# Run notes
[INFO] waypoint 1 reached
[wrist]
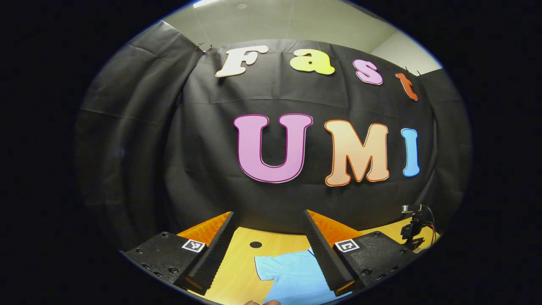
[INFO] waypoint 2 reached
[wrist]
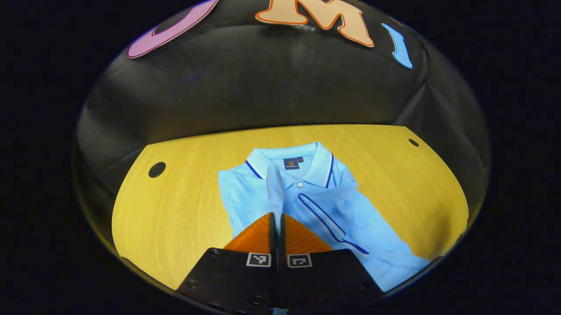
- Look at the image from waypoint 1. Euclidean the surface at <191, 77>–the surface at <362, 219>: 1235mm
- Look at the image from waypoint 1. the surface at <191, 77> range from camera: 561mm
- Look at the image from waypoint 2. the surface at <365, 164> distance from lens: 247mm
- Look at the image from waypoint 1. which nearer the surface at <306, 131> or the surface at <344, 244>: the surface at <344, 244>
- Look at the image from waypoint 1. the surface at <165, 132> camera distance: 533mm
